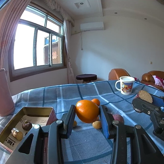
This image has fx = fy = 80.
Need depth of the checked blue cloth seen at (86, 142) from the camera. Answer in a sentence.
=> The range from the camera to the checked blue cloth seen at (86, 142) is 15.0 cm.
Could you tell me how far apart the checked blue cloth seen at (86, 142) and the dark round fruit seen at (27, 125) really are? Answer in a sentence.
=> The dark round fruit seen at (27, 125) lies at a distance from the checked blue cloth seen at (86, 142) of about 18.8 cm.
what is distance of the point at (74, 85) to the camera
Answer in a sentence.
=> The range from the camera to the point at (74, 85) is 47.1 cm.
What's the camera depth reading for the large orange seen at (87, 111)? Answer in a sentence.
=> Seen from the camera, the large orange seen at (87, 111) lies at a depth of 10.0 cm.
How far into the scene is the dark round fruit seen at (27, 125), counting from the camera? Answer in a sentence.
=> The camera depth at the dark round fruit seen at (27, 125) is 17.1 cm.
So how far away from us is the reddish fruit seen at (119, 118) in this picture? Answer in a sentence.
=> Relative to the camera, the reddish fruit seen at (119, 118) sits at a depth of 17.1 cm.
